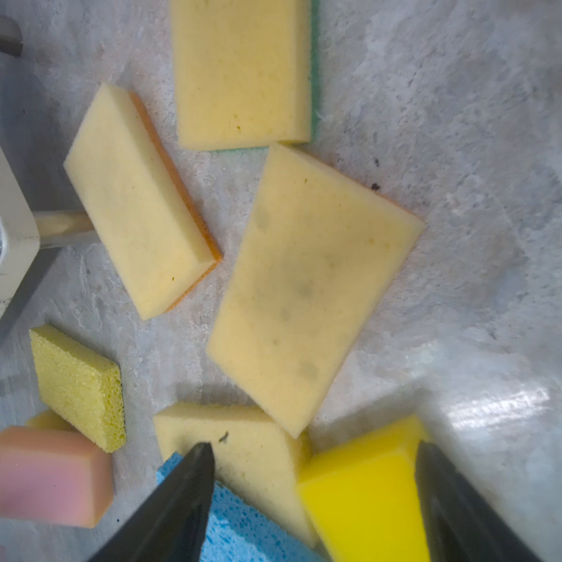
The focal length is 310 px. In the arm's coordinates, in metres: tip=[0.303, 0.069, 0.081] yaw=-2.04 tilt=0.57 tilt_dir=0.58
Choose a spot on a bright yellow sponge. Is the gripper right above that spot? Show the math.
Bright yellow sponge: pixel (358, 492)
Spot straight below the gripper: (380, 365)
Gap right in the image ≈ -0.001 m
Gap up in the image ≈ -0.047 m
Image right, in the arm's axes = (cos(yaw), sin(yaw)) = (cos(-2.04), sin(-2.04)) = (-0.452, -0.892)
Image up, in the arm's axes = (-sin(yaw), cos(yaw)) = (0.892, -0.452)
Move = gap right × image right + gap up × image up = -0.001 × (-0.452, -0.892) + (-0.047) × (0.892, -0.452) = (-0.041, 0.022) m
New position = tip + move = (0.303, 0.069) + (-0.041, 0.022) = (0.262, 0.091) m
Length of the move = √((-0.041)² + 0.022²) = 0.047 m
Lined up (within 0.02 m)? 0.047 ≥ 0.02, so no
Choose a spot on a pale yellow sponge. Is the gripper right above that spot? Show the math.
Pale yellow sponge: pixel (258, 455)
Spot straight below the gripper: (380, 365)
Gap right in the image ≈ -0.061 m
Gap up in the image ≈ -0.055 m
Image right, in the arm's axes = (cos(yaw), sin(yaw)) = (cos(-2.04), sin(-2.04)) = (-0.452, -0.892)
Image up, in the arm's axes = (-sin(yaw), cos(yaw)) = (0.892, -0.452)
Move = gap right × image right + gap up × image up = -0.061 × (-0.452, -0.892) + (-0.055) × (0.892, -0.452) = (-0.021, 0.079) m
New position = tip + move = (0.303, 0.069) + (-0.021, 0.079) = (0.282, 0.148) m
Length of the move = √((-0.021)² + 0.079²) = 0.082 m
Lined up (within 0.02 m)? 0.082 ≥ 0.02, so no
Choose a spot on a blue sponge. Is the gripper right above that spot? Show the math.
Blue sponge: pixel (246, 537)
Spot straight below the gripper: (380, 365)
Gap right in the image ≈ -0.058 m
Gap up in the image ≈ -0.090 m
Image right, in the arm's axes = (cos(yaw), sin(yaw)) = (cos(-2.04), sin(-2.04)) = (-0.452, -0.892)
Image up, in the arm's axes = (-sin(yaw), cos(yaw)) = (0.892, -0.452)
Move = gap right × image right + gap up × image up = -0.058 × (-0.452, -0.892) + (-0.090) × (0.892, -0.452) = (-0.054, 0.092) m
New position = tip + move = (0.303, 0.069) + (-0.054, 0.092) = (0.249, 0.161) m
Length of the move = √((-0.054)² + 0.092²) = 0.107 m
Lined up (within 0.02 m)? 0.107 ≥ 0.02, so no
